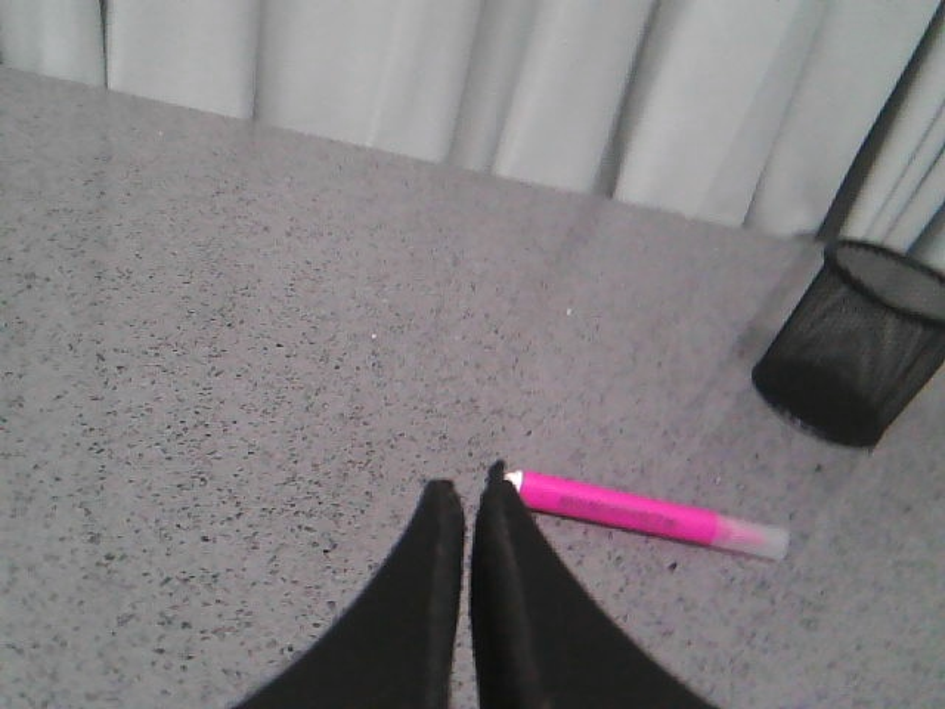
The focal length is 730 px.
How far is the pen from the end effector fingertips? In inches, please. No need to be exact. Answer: About 9 inches
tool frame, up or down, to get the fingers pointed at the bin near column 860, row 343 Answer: Down
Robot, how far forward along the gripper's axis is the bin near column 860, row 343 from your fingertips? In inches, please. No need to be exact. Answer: About 11 inches
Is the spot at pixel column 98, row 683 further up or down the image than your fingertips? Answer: Down
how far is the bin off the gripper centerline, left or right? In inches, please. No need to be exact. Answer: Right 8 inches
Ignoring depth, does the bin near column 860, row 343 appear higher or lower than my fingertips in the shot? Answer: Higher
